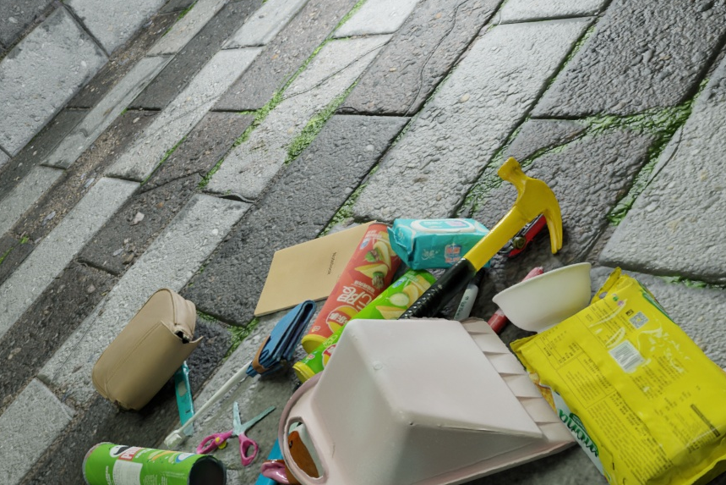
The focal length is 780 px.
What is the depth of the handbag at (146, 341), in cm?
126.3
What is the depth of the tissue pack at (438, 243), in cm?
104.1
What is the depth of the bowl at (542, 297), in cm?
89.2
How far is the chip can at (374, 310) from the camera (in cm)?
100.6
